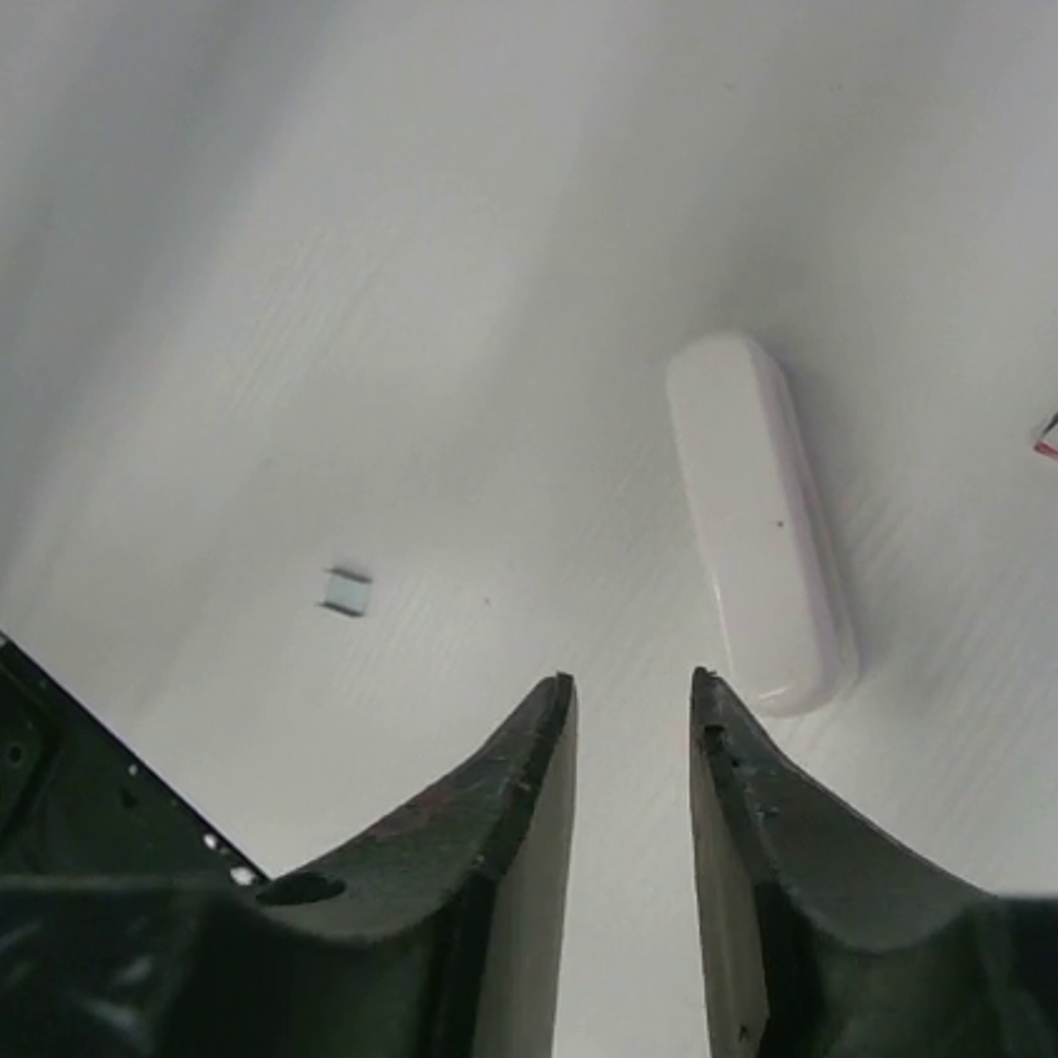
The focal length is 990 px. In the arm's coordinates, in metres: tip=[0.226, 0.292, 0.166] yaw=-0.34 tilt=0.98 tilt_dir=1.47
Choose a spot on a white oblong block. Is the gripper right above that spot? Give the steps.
White oblong block: pixel (793, 660)
Where the gripper would land: (771, 669)
Offset right in the picture: about 0.006 m
Offset up in the picture: about 0.002 m
Picture right, in the arm's axes = (cos(yaw), sin(yaw)) = (cos(-0.34), sin(-0.34)) = (0.943, -0.333)
Picture up, in the arm's axes = (-sin(yaw), cos(yaw)) = (0.333, 0.943)
Move = offset right * picture right + offset up * picture up = 0.006 * (0.943, -0.333) + 0.002 * (0.333, 0.943) = (0.006, 0.000) m
New position = tip + move = (0.226, 0.292) + (0.006, 0.000) = (0.232, 0.292) m
Length of the move = sqrt(0.006^2 + 0.000^2) = 0.006 m
Lined up (within 0.02 m)? 0.006 < 0.02, so yes
